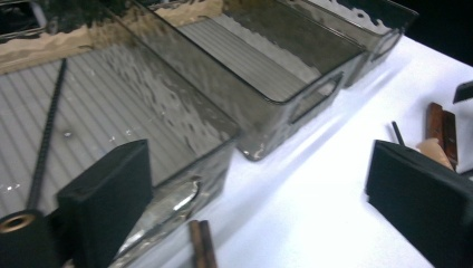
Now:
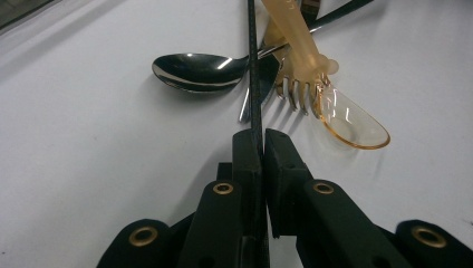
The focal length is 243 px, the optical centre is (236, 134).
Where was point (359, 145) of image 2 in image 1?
out of view
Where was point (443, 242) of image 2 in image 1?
on the gripper
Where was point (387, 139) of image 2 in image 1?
out of view
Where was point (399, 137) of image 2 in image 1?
out of view
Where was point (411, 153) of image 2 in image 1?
out of view
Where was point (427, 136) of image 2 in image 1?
out of view
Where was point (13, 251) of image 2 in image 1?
out of view
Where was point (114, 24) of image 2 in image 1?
[333, 146]
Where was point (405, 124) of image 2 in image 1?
out of view
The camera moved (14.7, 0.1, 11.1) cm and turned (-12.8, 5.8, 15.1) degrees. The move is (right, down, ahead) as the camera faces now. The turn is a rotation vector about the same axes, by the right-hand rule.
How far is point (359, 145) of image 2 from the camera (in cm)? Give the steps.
Same point in image 1: out of view, so can't triangulate
Estimated depth ≈ 12.2 cm
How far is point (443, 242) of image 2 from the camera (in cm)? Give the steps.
Same point in image 1: it moves with the camera, so can't triangulate
Estimated depth ≈ 5.3 cm
